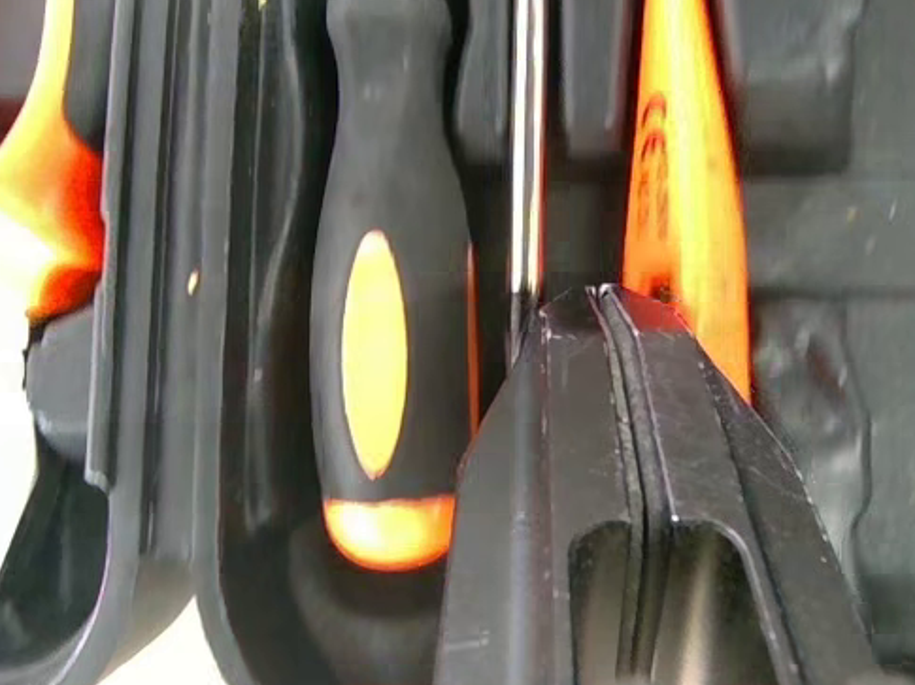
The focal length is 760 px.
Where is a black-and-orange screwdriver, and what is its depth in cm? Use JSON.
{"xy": [385, 329], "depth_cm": 9.9}
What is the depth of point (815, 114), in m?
0.102
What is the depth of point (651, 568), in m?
0.061
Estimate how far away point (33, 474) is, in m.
0.115
